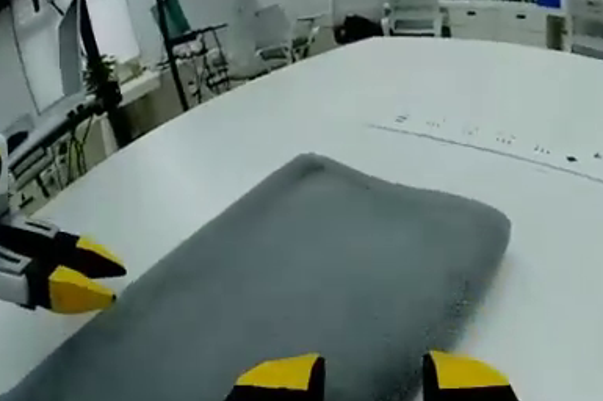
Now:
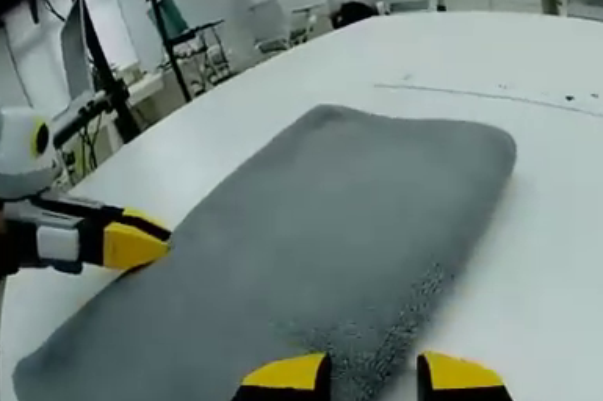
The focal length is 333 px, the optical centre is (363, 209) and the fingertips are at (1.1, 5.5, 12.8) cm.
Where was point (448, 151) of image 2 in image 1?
[436, 228]
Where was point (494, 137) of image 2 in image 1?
[488, 216]
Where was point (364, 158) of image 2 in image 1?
[344, 227]
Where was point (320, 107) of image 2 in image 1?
[303, 157]
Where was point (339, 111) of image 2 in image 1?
[323, 164]
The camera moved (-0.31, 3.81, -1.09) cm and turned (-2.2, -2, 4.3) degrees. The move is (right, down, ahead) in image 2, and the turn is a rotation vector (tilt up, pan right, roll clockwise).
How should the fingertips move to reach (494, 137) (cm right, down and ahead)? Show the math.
Same point in image 1: (488, 216)
Lens distortion: too large to triangulate
Depth by eye ≈ 20.2 cm
Right of the camera ≈ 8.5 cm
Down from the camera ≈ -4.7 cm
Offset = (right, down, depth) - fingertips = (8.5, -4.7, 20.2) - (1.1, 5.5, 12.8) = (7.4, -10.2, 7.4) cm
Would the fingertips close on that exact spot? no
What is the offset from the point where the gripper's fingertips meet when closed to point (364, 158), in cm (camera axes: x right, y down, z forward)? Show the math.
Same point in image 1: (344, 227)
Lens distortion: small
Without the rotation = (344, 227) rotated by (2.2, 2, -4.3) degrees = (357, 215)
Disparity in y = 215 - 158 = 57 px
Pixels from centre = 215 - 209 = 6 px
Depth = (focal length × move down - pixels from centre × move ahead) / disparity = (333 × 3.81 - 6 × (-1.09)) / 57 = (1268.73 - (-6.54)) / 57 = 1275.27 / 57 = 22.4 cm
Right of the camera = (x - centre x) × depth / focal length = (364 - 363) × 22.4 / 333 = 0.1 cm
Down from the camera = (y - centre y) × depth / focal length = (158 - 209) × 22.4 / 333 = -3.4 cm
Offset = (right, down, depth) - fingertips = (0.1, -3.4, 22.4) - (1.1, 5.5, 12.8) = (-1.0, -8.9, 9.6) cm
Would the fingertips close on that exact spot? no
